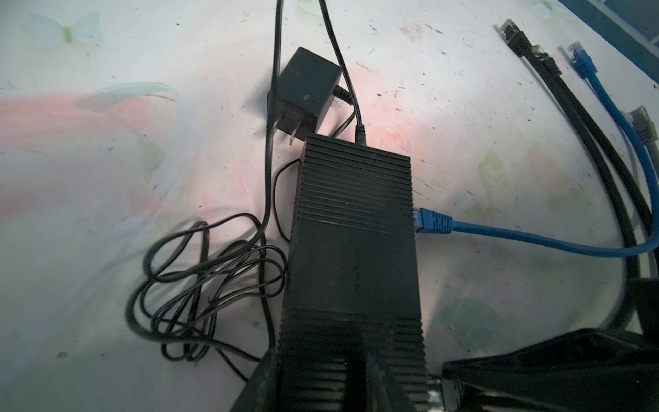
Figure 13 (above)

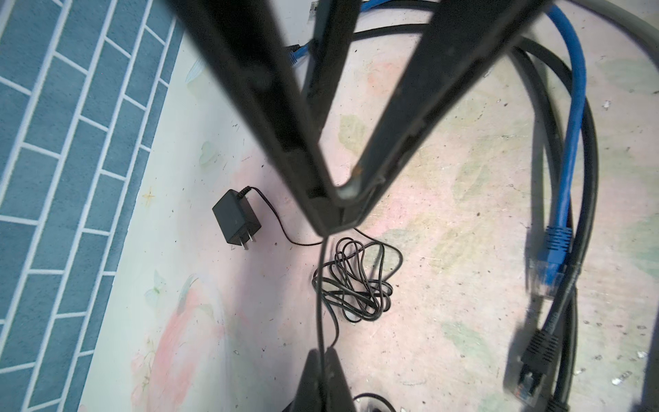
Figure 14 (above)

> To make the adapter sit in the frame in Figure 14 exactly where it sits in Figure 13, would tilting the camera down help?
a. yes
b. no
a. yes
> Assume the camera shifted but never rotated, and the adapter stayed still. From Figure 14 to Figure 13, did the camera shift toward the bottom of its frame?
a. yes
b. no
a. yes
